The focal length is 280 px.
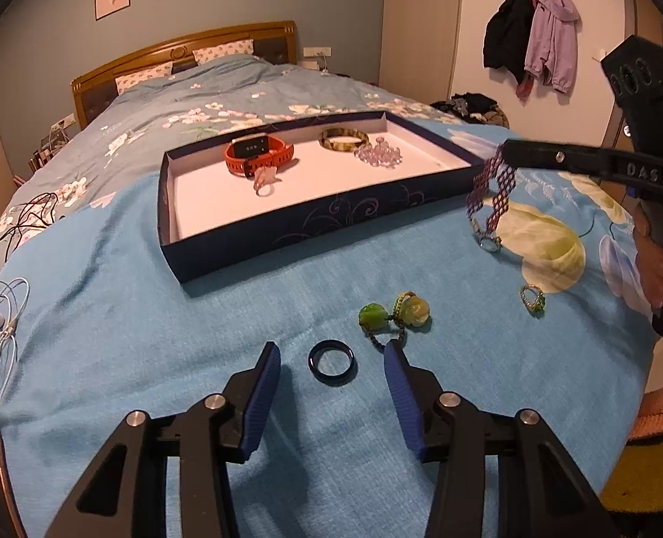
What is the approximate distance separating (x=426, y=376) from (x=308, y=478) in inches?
2.53

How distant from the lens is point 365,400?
4.58 inches

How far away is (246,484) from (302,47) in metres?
2.57

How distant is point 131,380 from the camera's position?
112 mm

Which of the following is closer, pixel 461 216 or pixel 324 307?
pixel 324 307

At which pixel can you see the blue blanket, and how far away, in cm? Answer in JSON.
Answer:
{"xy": [147, 347], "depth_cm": 12.8}

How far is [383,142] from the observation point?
0.28 metres

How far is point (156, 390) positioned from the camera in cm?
11.1

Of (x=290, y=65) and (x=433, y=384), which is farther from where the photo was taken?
(x=290, y=65)

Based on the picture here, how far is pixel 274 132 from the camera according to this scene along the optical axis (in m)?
0.30

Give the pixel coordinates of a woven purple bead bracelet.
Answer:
[492, 196]

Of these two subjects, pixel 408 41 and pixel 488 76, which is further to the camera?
pixel 408 41

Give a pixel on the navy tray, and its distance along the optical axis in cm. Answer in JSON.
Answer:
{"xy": [328, 212], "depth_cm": 18.4}

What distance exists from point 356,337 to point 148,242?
17.6 cm

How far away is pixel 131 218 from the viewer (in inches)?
8.27

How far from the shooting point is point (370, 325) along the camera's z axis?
0.14m

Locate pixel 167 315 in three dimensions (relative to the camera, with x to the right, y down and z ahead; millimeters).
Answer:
(-97, 27, 144)

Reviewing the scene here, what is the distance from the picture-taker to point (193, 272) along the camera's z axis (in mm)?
161

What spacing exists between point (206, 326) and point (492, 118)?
1.83 metres

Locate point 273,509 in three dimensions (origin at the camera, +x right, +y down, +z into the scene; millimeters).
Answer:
(-23, 97, 80)
